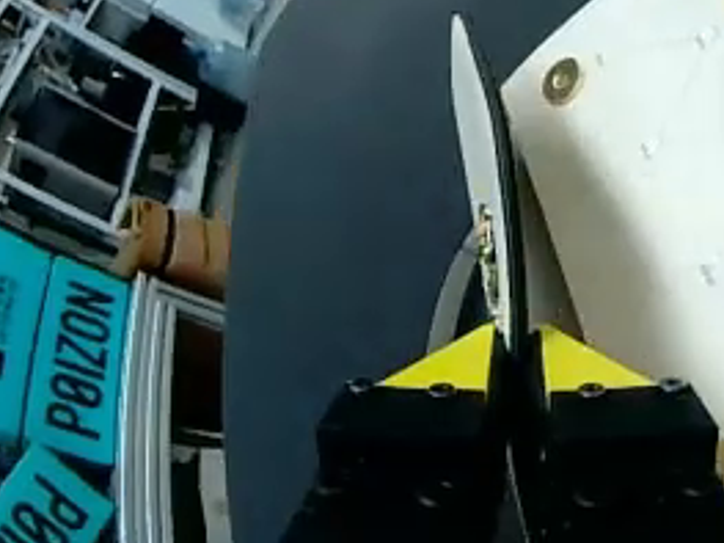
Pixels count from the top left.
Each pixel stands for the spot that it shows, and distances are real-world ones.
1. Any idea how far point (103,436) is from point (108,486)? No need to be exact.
Looks like 8 cm.
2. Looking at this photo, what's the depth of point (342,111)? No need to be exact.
Roughly 45 cm from the viewpoint.
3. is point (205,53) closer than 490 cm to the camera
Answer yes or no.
yes
